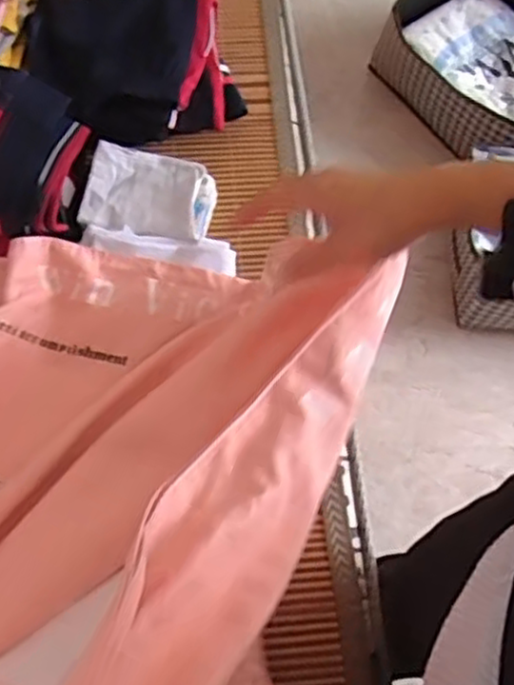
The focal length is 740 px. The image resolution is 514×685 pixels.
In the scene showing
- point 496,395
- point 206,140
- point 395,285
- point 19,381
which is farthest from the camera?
point 496,395

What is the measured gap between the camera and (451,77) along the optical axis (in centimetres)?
149.5

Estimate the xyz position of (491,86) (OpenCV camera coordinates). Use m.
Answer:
(0.491, -0.536, 1.498)

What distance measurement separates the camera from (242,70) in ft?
3.194

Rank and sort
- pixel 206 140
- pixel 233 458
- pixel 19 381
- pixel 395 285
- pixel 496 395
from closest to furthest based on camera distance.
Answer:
1. pixel 233 458
2. pixel 395 285
3. pixel 19 381
4. pixel 206 140
5. pixel 496 395

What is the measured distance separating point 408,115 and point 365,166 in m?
0.147

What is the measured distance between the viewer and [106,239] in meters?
0.829

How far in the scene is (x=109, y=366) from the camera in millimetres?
816

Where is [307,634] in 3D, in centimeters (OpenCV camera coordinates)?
(4.8, 27.1, 73.9)

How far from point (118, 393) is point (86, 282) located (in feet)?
0.416

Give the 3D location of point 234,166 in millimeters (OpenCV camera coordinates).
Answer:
(-28, -224, 921)

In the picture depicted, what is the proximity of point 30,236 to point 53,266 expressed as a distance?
4.1cm

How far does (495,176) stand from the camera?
418mm

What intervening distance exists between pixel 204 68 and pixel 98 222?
0.736ft

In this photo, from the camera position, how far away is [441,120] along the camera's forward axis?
1486mm

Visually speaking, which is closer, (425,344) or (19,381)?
(19,381)

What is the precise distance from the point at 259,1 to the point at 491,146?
1.733 feet

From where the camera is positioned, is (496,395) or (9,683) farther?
(496,395)

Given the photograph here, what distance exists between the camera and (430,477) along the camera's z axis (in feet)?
4.312

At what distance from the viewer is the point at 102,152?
0.883 meters

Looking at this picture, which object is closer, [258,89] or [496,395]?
[258,89]

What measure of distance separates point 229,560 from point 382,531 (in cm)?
83.6

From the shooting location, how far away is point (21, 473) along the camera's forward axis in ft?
2.576
